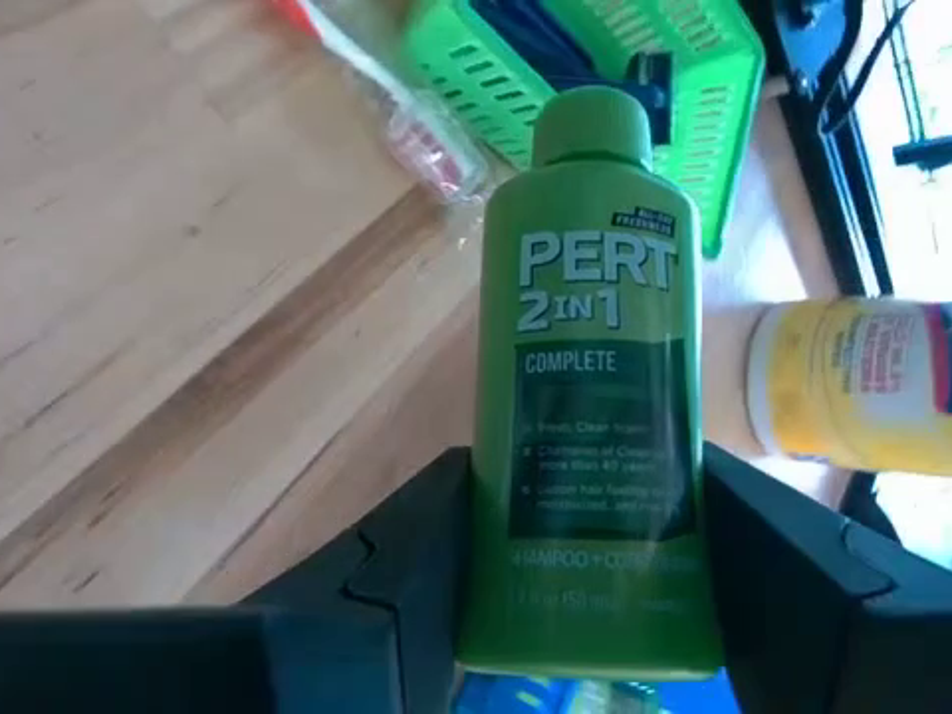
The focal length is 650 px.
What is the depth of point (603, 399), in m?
0.087
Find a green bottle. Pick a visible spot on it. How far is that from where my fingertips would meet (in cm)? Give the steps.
Where the fingertips would meet: at (586, 466), depth ≈ 10.9 cm
Green bottle: at (588, 377), depth ≈ 8.8 cm
Forward = object depth - fingertip depth = 8.8 - 10.9 = -2.1 cm
Right of the fingertips ≈ -0.2 cm
Down from the fingertips ≈ -1.6 cm
Total distance = √(forward² + right² + down²) = √((-2.1)² + (-0.2)² + (-1.6)²) = 2.6 cm
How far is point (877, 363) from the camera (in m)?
0.339
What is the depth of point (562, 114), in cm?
10.6
